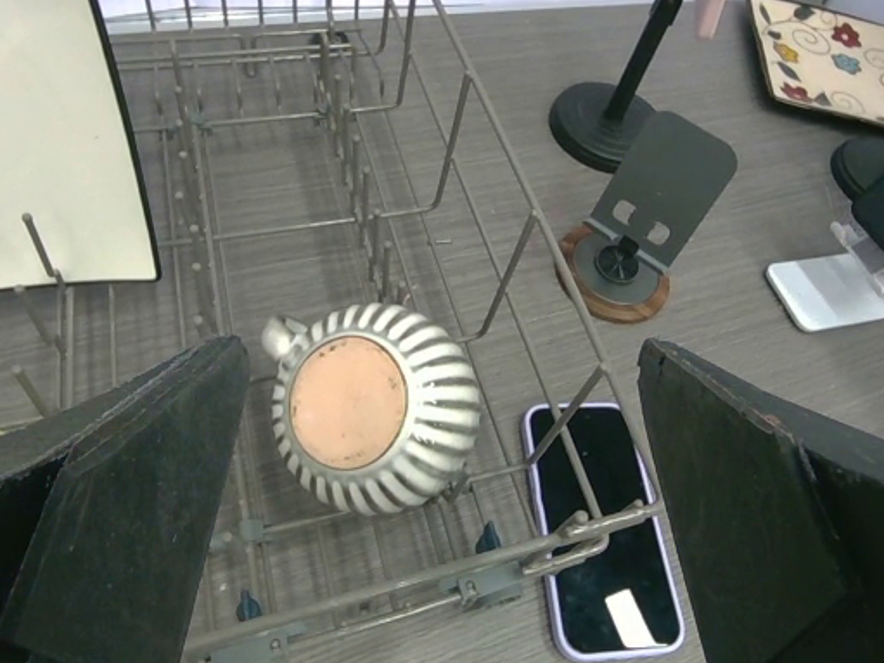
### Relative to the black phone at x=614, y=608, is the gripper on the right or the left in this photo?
left

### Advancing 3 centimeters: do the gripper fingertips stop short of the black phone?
No

